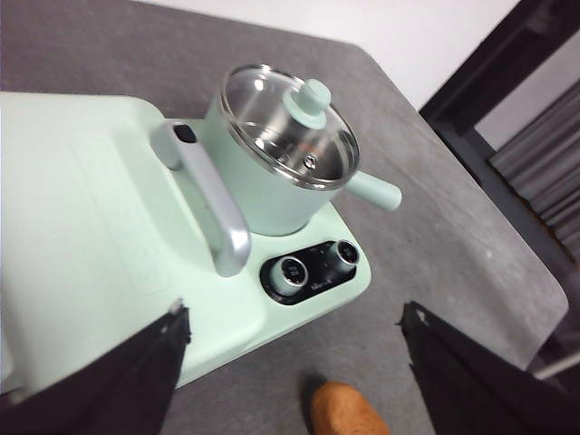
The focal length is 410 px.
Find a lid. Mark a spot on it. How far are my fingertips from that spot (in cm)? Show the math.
Where the fingertips would meet: pixel (300, 316), depth ≈ 12.3 cm
Lid: pixel (281, 115), depth ≈ 39.1 cm
Ahead = object depth − fingertip depth = 39.1 − 12.3 = 26.8 cm
Right of the fingertips ≈ -1.6 cm
Down from the fingertips ≈ -12.7 cm
Straight-line distance = √(ahead² + right² + down²) = √(26.8² + (-1.6)² + (-12.7)²) = 29.7 cm
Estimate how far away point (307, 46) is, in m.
0.891
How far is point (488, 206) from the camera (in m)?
0.902
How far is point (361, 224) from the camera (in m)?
0.614
